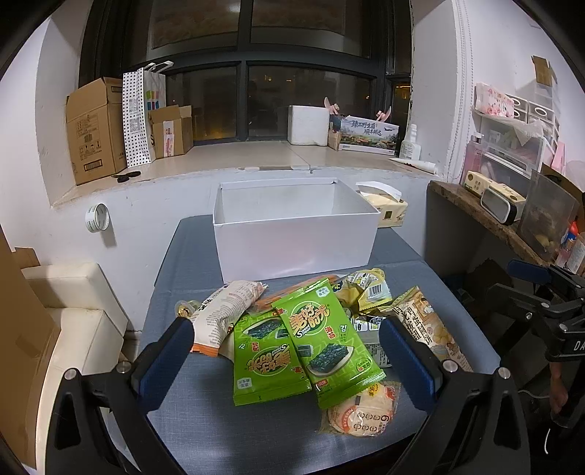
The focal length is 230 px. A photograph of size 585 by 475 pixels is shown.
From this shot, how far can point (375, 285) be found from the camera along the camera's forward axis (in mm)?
304

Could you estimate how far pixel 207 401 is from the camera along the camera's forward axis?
213 millimetres

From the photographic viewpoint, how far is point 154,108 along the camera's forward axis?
0.675 metres

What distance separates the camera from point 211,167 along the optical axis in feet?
1.859

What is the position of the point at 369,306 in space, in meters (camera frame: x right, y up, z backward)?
(0.113, -0.075, -0.296)

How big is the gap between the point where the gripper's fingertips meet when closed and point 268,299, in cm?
18.4

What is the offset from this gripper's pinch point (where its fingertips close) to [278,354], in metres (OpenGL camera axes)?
(-0.011, -0.076, -0.099)

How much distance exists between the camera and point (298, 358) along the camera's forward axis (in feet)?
0.743

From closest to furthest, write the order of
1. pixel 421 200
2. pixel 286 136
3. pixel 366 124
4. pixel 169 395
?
pixel 169 395
pixel 421 200
pixel 366 124
pixel 286 136

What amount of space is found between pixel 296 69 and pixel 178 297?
110.7 centimetres

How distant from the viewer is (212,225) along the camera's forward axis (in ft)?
1.815

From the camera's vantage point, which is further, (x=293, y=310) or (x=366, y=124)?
(x=366, y=124)

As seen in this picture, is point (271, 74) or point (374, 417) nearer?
point (374, 417)

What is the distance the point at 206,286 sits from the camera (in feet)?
1.235

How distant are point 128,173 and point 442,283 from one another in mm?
915

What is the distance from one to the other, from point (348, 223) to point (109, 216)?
2.218 feet

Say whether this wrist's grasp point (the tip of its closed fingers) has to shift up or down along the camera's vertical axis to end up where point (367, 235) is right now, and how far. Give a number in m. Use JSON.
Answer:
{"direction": "up", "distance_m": 0.066}

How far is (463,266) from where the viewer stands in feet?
3.482

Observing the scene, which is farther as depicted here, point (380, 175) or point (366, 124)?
point (366, 124)

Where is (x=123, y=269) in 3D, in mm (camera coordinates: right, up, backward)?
(-586, -57, -639)

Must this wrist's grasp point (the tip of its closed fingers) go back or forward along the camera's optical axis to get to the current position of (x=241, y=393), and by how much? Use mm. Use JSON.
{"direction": "forward", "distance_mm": 60}

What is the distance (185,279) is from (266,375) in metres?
0.260

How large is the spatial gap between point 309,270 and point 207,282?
0.610ft

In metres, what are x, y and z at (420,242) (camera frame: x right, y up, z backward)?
(0.565, 0.045, -0.847)

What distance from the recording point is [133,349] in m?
0.816

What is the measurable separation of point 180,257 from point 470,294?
1477 millimetres

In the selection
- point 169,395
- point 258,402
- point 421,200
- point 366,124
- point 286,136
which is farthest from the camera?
point 286,136
